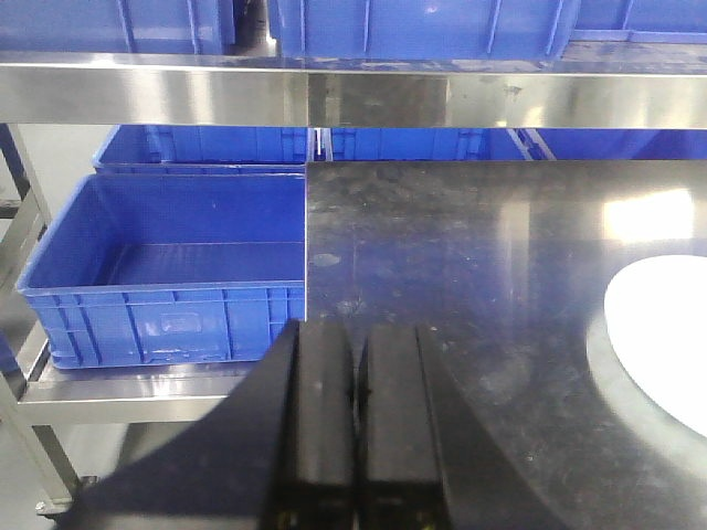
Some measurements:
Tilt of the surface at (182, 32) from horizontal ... 89 degrees
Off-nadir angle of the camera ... 50 degrees
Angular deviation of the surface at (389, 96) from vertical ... 1 degree
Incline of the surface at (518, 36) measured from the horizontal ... 85 degrees
